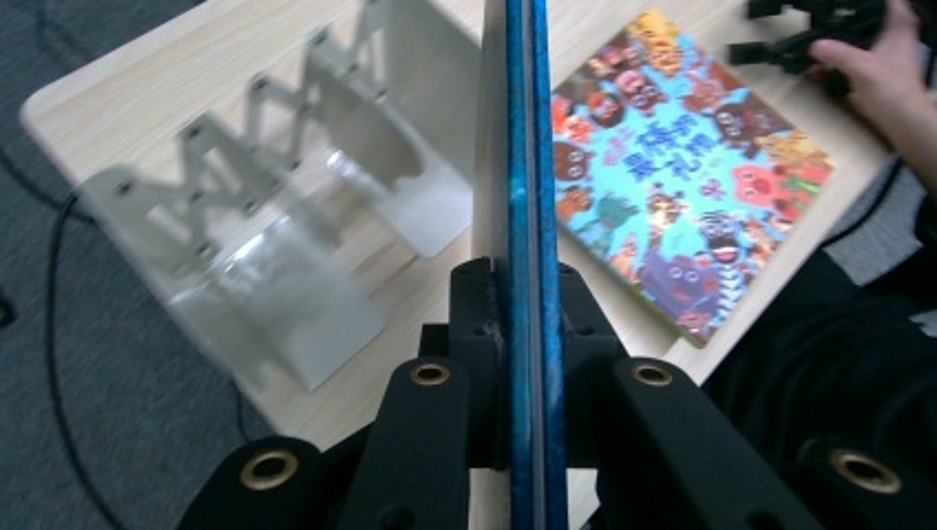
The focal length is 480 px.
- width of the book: 25.6 cm.
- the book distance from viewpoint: 46.1 cm.
